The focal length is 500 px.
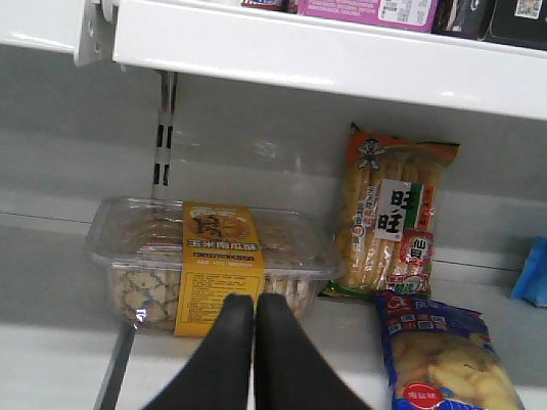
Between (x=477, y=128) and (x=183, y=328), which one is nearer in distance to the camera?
(x=183, y=328)

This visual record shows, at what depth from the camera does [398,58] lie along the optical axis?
233mm

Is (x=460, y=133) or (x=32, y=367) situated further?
(x=460, y=133)

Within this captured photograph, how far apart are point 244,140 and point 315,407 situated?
566 mm

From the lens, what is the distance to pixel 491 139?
0.659 meters

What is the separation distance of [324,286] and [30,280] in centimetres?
33.1

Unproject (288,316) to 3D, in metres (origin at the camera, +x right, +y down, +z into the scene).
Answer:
(0.003, 0.023, 0.104)

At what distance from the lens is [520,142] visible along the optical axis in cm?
66.4

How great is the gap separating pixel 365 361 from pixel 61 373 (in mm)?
277

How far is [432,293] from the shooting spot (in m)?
0.655

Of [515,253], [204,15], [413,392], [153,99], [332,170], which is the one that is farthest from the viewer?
[515,253]

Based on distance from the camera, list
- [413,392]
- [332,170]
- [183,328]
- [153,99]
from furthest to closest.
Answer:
1. [332,170]
2. [153,99]
3. [183,328]
4. [413,392]

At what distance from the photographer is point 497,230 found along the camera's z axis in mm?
703

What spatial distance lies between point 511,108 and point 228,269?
27.3 centimetres

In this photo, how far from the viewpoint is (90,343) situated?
457 millimetres

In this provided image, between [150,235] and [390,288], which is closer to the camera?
[150,235]

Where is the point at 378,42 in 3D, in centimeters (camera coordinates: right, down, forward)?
(4.7, -7.4, 23.1)

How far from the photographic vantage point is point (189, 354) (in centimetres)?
46.3

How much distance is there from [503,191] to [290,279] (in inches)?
14.72

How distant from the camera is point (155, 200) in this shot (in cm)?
56.3

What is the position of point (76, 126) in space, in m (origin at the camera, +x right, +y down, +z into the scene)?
(-0.238, -0.095, 0.602)

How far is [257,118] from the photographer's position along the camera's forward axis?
618 mm

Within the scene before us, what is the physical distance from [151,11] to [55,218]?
0.490 m
